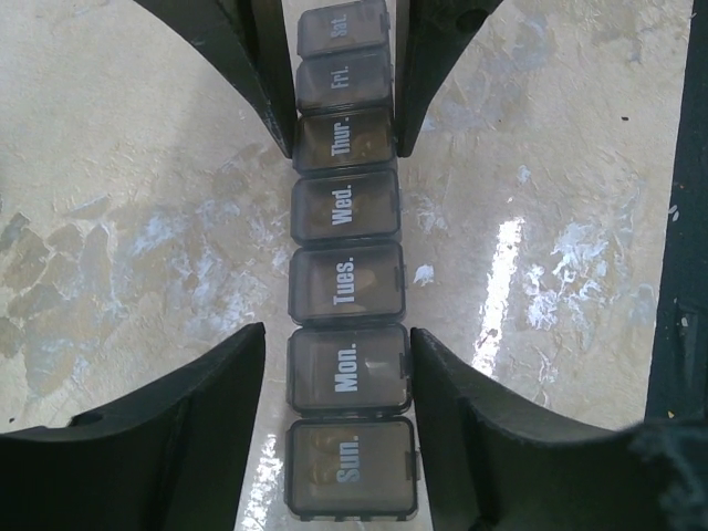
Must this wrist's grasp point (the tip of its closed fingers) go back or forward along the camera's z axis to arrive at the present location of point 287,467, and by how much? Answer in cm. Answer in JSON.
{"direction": "back", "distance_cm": 1.9}

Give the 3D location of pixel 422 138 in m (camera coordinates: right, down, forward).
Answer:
(0.030, -0.065, 0.215)

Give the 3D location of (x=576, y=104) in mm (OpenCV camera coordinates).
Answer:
(110, -84, 217)

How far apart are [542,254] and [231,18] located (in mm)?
162

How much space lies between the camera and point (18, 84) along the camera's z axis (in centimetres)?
22.8

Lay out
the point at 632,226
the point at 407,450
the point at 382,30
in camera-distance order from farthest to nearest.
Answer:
the point at 632,226 → the point at 382,30 → the point at 407,450

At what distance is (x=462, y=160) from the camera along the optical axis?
212 millimetres

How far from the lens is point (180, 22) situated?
10.3cm

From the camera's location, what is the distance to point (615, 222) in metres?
0.204

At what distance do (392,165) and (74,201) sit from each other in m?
0.164

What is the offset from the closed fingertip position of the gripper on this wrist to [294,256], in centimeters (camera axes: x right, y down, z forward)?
(-1.5, -2.9, 0.5)

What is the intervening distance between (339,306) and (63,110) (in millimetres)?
197

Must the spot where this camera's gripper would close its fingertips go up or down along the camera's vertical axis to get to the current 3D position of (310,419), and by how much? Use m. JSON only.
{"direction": "down", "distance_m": 0.022}

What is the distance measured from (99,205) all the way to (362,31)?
15.1cm

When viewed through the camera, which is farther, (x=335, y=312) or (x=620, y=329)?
(x=620, y=329)

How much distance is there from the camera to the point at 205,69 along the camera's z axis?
0.227m

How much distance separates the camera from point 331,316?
0.454 ft

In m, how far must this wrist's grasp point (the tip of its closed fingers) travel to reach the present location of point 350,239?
0.035

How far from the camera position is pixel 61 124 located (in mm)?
223

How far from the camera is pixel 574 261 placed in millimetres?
201

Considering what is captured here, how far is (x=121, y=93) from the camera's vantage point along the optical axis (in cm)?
22.5

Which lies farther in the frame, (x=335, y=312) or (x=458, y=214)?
(x=458, y=214)

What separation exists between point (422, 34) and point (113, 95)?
0.190 m

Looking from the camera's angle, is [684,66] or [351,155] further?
[684,66]

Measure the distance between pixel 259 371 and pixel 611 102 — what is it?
0.213 m

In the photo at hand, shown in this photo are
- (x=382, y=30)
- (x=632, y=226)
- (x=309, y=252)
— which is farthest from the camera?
(x=632, y=226)

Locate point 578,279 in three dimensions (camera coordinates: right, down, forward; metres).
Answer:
(0.101, 0.005, 0.199)
